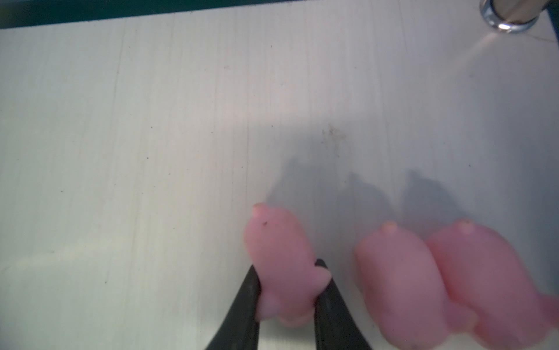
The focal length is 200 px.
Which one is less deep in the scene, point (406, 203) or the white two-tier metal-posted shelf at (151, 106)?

point (406, 203)

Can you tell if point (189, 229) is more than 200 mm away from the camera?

No

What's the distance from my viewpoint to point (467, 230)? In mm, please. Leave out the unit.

80

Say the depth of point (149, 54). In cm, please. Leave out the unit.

12.8

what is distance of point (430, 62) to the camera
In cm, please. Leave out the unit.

11.3

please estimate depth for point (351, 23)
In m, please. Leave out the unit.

0.122

